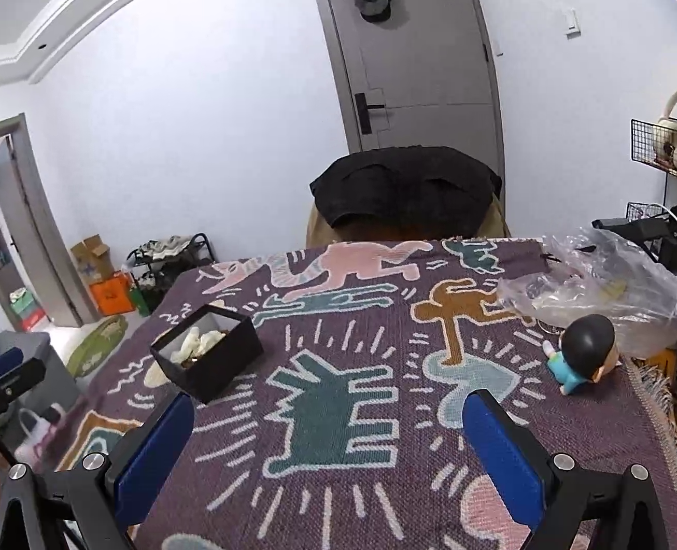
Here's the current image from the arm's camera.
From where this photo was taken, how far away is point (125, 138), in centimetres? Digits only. 169.1
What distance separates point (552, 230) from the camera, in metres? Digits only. 1.148
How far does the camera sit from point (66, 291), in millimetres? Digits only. 2155
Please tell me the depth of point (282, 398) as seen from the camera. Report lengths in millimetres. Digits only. 341
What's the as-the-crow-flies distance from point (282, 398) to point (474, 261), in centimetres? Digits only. 39.7
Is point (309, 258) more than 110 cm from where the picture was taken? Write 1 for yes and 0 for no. 0
